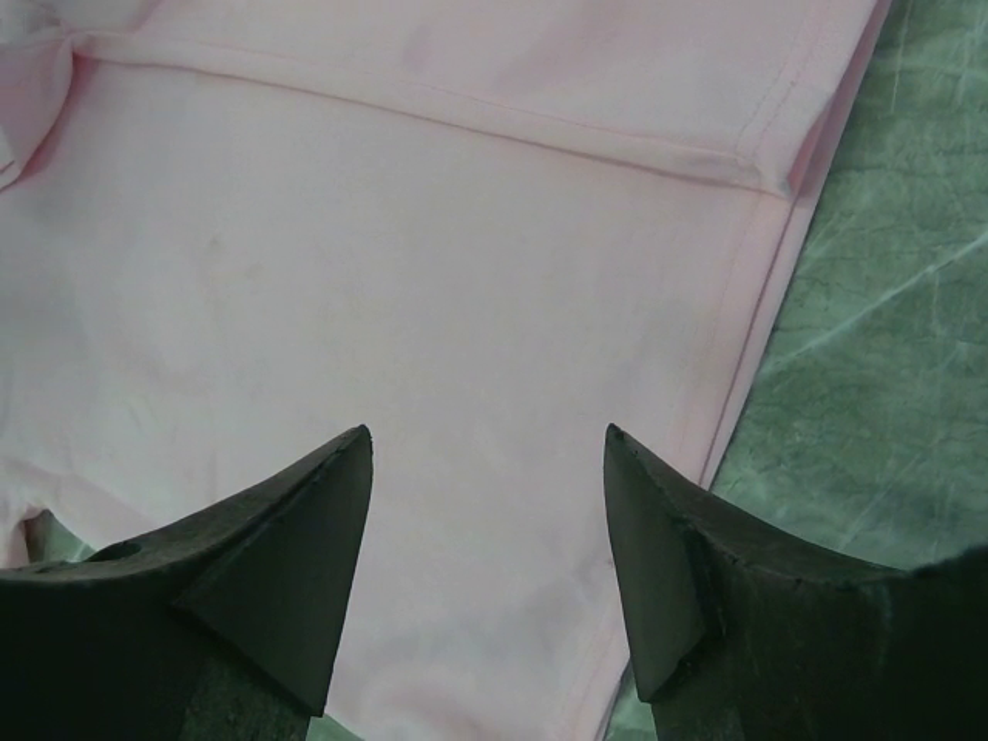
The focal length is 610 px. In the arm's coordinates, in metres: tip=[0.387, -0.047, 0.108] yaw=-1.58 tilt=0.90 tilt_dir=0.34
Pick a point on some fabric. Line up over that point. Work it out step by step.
Fabric: pixel (255, 266)
Spot straight below the gripper: (591, 403)
Error right in the image: about -0.170 m
Error up in the image: about 0.061 m
Image right, in the arm's axes = (cos(yaw), sin(yaw)) = (cos(-1.58), sin(-1.58)) = (-0.009, -1.000)
Image up, in the arm's axes = (-sin(yaw), cos(yaw)) = (1.000, -0.009)
Move = error right * image right + error up * image up = -0.170 * (-0.009, -1.000) + 0.061 * (1.000, -0.009) = (0.063, 0.169) m
Target = tip + move = (0.387, -0.047) + (0.063, 0.169) = (0.450, 0.122) m
Distance to move = sqrt(0.063^2 + 0.169^2) = 0.180 m
Lined up before moving (within 0.02 m)? 0.180 >= 0.02, so no
